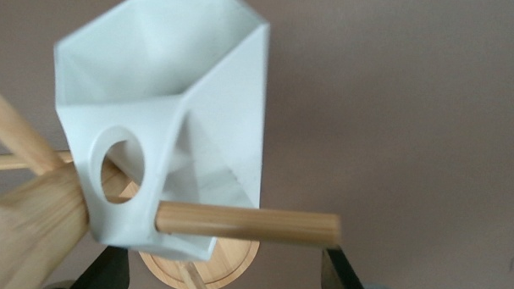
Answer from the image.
The horizontal and vertical correction to target the peg located at column 251, row 225 is 1 cm to the right and 4 cm up.
The depth of the peg located at column 251, row 225 is 9 cm.
